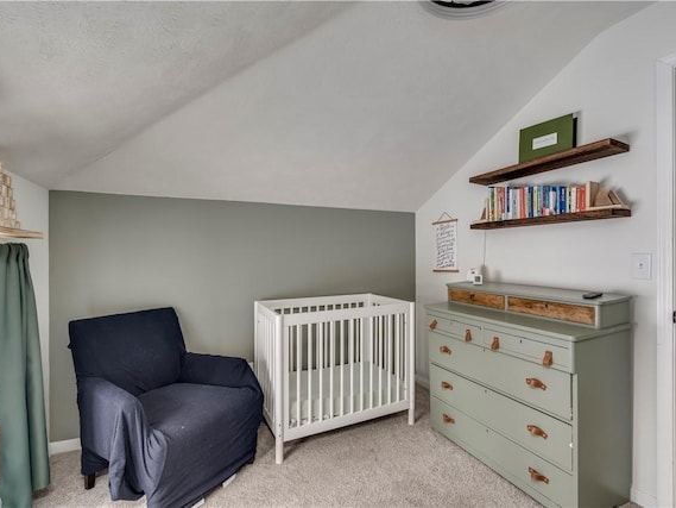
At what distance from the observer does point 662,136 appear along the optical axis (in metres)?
1.66

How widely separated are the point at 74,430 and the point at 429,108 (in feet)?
10.1

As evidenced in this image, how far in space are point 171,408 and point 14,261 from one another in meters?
1.02

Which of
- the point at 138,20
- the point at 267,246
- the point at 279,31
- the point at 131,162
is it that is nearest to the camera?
the point at 138,20

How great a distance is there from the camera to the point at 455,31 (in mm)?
1739

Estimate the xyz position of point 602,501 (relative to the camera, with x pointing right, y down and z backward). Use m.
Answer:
(1.28, 1.19, -1.69)

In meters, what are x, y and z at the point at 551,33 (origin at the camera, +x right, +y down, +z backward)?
(1.14, -1.17, -1.88)

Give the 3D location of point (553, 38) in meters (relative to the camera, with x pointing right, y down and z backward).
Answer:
(1.17, -1.17, -1.92)

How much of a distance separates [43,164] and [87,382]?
116cm

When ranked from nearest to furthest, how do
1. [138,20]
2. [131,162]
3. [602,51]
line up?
[138,20], [602,51], [131,162]

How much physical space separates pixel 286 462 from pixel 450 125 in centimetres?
239

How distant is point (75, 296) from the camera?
239cm

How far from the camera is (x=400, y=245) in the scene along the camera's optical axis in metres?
3.48

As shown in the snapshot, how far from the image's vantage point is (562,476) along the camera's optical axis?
1642mm

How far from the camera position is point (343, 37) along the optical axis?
167 centimetres

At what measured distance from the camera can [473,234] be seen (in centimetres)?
283

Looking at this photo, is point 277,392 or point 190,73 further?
point 277,392

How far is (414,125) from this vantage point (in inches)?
94.0

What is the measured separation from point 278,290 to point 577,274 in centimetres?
212

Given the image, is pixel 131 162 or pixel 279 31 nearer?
pixel 279 31

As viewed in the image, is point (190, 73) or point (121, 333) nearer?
point (190, 73)

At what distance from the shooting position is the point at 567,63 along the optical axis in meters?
2.11

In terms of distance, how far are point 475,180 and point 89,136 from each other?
233cm
